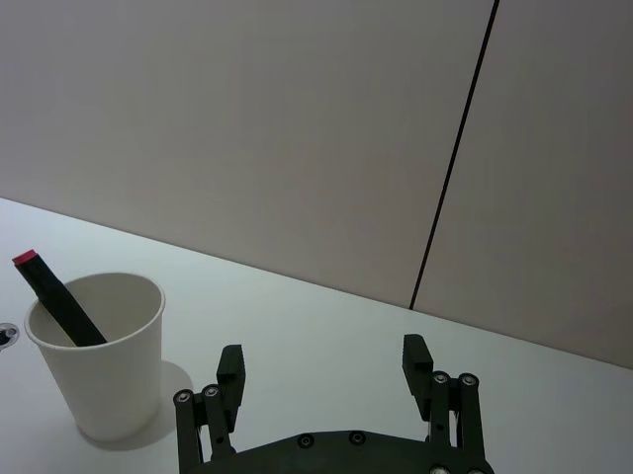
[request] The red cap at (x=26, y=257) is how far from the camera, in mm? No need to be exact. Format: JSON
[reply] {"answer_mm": 266}
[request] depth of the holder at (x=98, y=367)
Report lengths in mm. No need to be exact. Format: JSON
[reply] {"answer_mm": 254}
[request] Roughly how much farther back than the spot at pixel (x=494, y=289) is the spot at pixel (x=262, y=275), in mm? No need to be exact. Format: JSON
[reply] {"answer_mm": 84}
